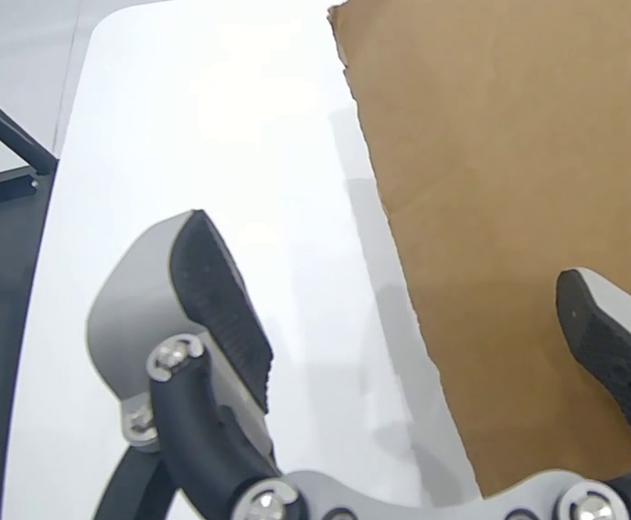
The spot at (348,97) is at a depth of 30.5 centimetres.
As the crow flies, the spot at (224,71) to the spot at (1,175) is 40.9 centimetres.
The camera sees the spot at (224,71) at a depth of 33.7 centimetres.
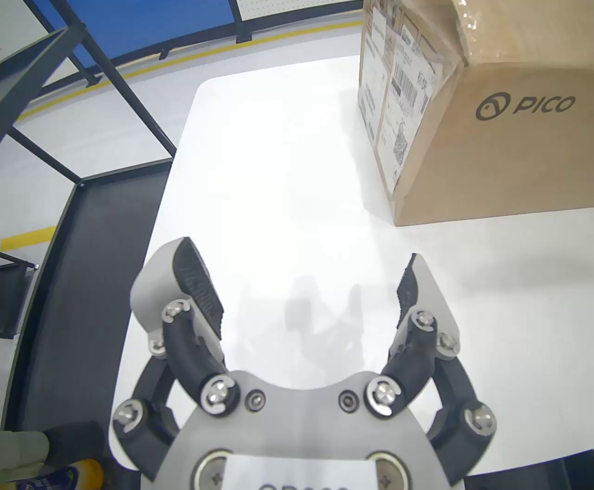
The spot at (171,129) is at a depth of 134.8 centimetres.
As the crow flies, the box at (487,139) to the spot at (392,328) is 16.7 centimetres.
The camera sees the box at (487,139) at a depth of 14.5 centimetres.
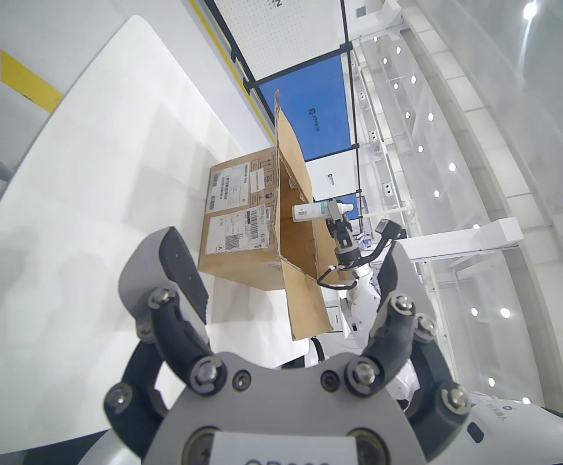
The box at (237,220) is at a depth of 38.5 centimetres.
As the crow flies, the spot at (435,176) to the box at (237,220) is 726.6 centimetres.
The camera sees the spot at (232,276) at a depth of 43.9 centimetres.
